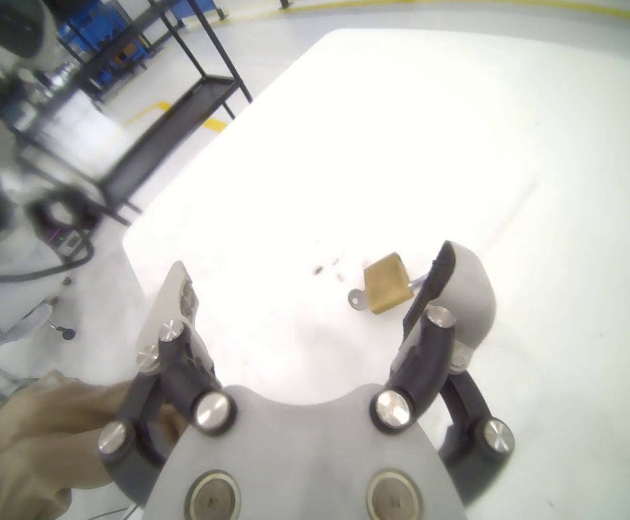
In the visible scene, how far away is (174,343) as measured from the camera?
0.235 feet

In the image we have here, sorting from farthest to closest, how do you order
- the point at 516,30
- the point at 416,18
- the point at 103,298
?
the point at 103,298
the point at 416,18
the point at 516,30

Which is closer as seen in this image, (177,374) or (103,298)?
(177,374)

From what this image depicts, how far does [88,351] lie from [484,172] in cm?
220.5

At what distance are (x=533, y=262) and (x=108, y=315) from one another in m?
2.110

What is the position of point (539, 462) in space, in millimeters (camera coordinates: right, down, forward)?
(146, 133, 130)

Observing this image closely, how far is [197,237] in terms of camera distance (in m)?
0.345

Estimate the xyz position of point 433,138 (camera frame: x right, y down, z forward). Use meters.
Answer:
(0.141, -0.128, 0.261)

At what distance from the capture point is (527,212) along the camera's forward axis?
0.192 m

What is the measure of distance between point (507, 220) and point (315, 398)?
0.224m

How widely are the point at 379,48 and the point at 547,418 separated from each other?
511 mm

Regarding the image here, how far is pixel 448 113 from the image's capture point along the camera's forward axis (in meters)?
0.269

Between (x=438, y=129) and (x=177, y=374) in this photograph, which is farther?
(x=438, y=129)

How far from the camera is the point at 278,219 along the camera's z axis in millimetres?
297

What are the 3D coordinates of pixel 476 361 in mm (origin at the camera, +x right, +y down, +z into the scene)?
(122, 80, 166)

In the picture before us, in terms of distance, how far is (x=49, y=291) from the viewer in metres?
2.087

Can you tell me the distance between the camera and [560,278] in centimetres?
16.5

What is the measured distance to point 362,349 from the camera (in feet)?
0.649

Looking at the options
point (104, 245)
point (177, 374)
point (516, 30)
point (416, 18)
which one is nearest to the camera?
point (177, 374)

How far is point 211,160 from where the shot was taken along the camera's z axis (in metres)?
0.423

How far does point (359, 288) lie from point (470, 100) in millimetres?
260

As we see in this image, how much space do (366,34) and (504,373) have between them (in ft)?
1.800

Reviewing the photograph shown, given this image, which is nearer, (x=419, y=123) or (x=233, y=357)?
(x=233, y=357)
